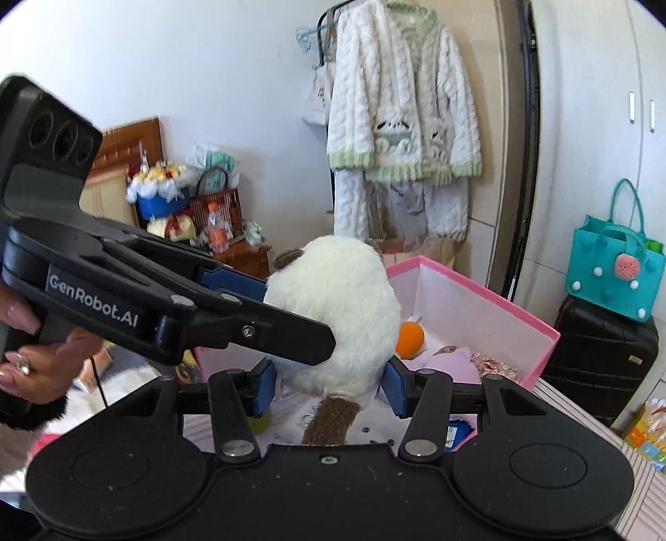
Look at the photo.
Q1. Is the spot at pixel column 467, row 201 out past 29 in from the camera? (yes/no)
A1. Yes

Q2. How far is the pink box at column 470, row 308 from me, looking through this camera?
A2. Close to 12.9 in.

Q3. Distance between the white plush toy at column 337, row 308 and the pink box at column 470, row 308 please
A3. It's about 10.2 in.

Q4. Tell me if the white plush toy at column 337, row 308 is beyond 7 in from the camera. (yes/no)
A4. No

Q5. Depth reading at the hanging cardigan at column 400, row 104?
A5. 31.2 in, roughly.

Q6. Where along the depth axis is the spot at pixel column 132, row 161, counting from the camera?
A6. That's 38.6 in.

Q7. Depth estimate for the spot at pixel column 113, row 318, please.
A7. I'd estimate 2.9 in.

